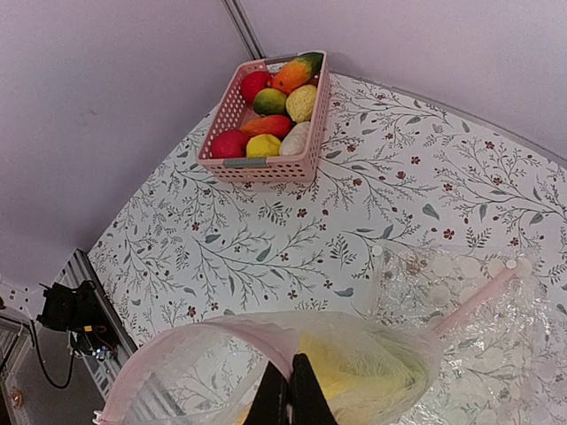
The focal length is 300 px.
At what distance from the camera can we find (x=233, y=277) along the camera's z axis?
48.0 cm

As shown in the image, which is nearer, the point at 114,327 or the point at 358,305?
the point at 358,305

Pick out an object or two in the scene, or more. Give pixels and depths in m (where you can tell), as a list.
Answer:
- pale pink zipper (252,335)
- pink basket (252,163): 0.472 m

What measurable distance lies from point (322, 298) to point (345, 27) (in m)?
0.52

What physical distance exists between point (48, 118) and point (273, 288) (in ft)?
1.88

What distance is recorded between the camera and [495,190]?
0.40m

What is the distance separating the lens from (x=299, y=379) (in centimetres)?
7.4

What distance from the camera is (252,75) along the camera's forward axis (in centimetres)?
61.6

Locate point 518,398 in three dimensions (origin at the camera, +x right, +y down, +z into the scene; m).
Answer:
(0.303, 0.243, 0.255)

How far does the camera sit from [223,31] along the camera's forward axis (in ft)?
2.27

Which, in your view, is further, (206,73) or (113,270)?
(206,73)

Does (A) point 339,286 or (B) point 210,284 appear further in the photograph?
(B) point 210,284

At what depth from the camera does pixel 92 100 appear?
0.54 meters

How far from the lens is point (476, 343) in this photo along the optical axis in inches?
12.38

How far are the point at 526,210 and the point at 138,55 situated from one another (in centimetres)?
81.6

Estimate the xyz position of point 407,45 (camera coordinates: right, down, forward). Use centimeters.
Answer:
(22.7, -30.7, 47.2)

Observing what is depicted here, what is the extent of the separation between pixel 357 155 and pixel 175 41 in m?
0.51

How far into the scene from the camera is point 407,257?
0.41m
